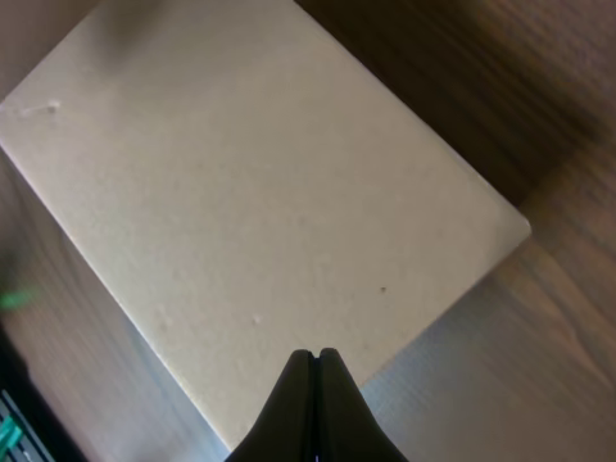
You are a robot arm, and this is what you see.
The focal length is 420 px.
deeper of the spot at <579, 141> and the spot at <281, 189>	The spot at <579, 141>.
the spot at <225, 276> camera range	15.9 centimetres.
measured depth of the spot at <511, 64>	22.4 centimetres.
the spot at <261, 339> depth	15.5 centimetres.
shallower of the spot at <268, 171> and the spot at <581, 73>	The spot at <268, 171>.
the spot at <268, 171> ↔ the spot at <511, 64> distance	15.6 centimetres.
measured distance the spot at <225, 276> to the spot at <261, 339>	2.7 centimetres.
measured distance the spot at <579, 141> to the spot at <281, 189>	16.5 centimetres.
